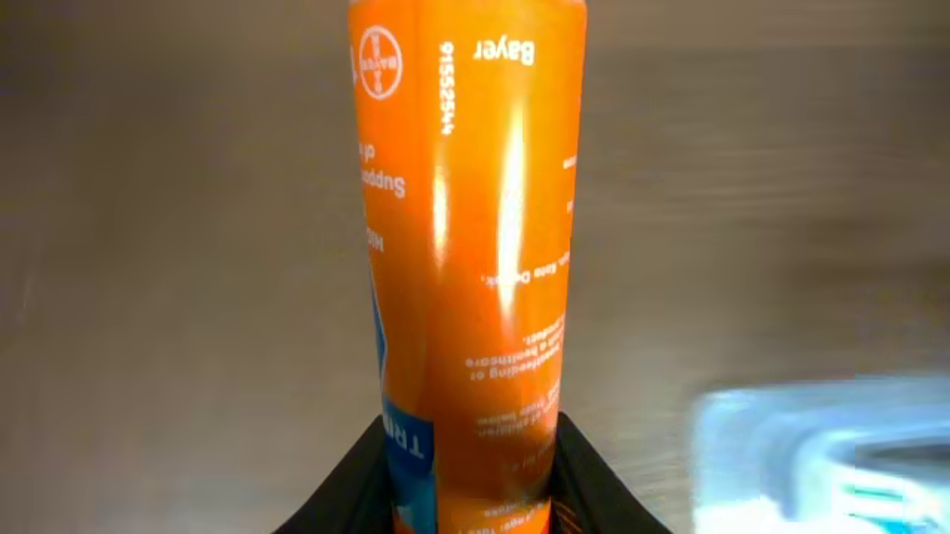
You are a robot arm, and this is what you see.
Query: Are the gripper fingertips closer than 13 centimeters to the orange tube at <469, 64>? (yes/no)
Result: yes
